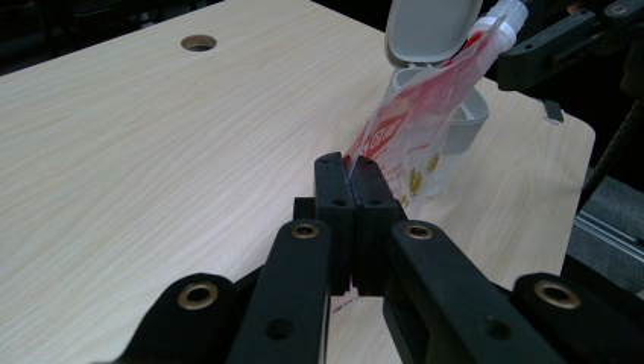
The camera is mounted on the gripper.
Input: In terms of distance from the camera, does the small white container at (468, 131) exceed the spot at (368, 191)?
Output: yep
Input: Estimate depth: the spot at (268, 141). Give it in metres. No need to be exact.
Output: 0.36 metres
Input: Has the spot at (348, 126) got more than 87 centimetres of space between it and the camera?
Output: nope
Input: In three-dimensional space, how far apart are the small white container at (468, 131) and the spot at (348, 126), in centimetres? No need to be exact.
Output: 16 centimetres
